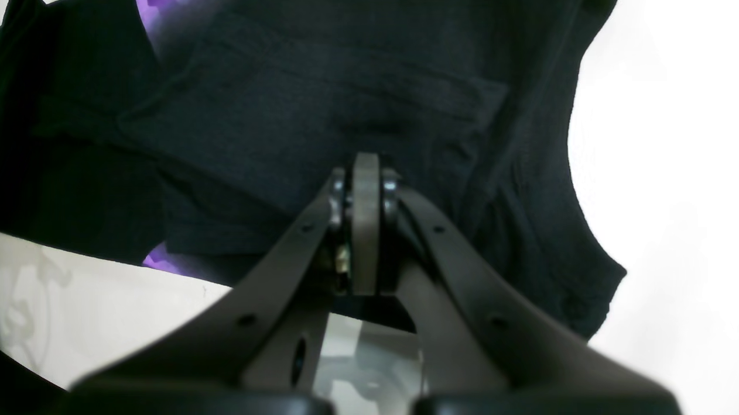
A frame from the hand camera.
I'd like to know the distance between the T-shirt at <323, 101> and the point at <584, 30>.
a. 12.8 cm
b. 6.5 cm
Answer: a
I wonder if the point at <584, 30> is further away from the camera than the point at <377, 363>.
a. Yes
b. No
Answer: b
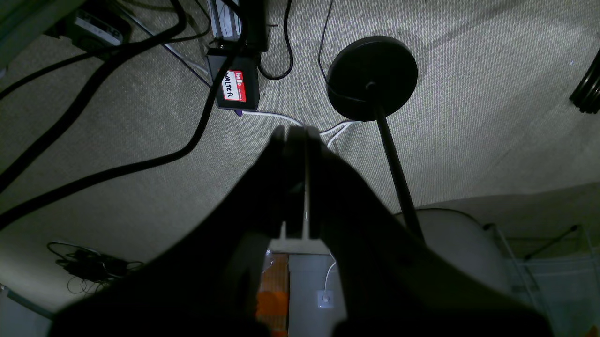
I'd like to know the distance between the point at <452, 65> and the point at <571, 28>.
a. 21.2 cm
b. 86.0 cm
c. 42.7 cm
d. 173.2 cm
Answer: a
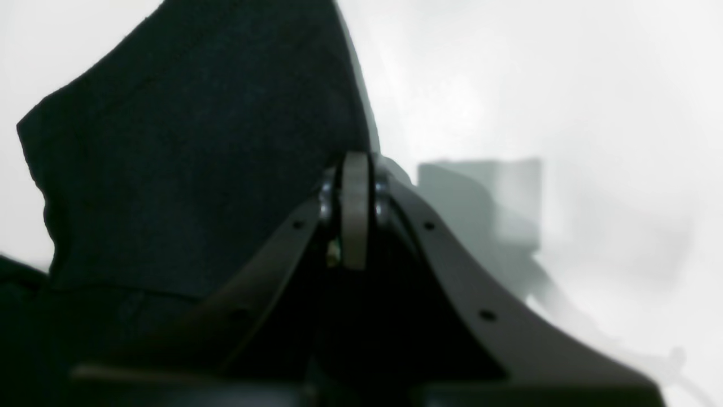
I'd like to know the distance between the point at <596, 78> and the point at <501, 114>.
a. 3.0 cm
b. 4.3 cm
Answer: a
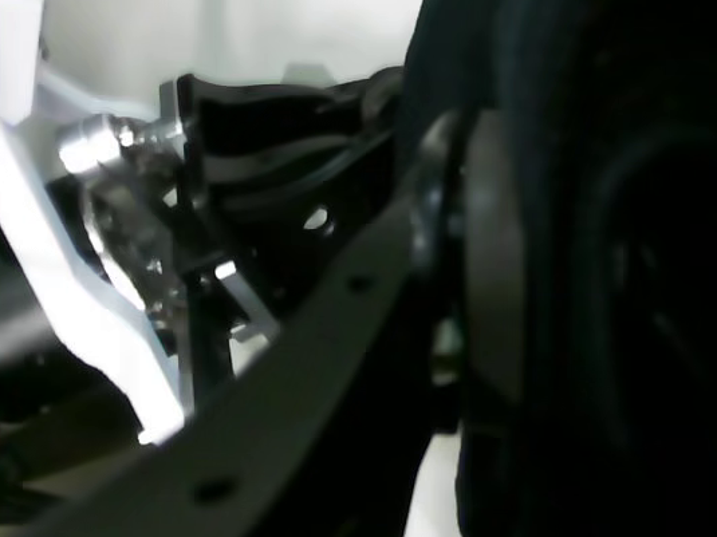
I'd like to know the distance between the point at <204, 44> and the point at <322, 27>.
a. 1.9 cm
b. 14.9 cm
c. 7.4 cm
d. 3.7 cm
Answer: c
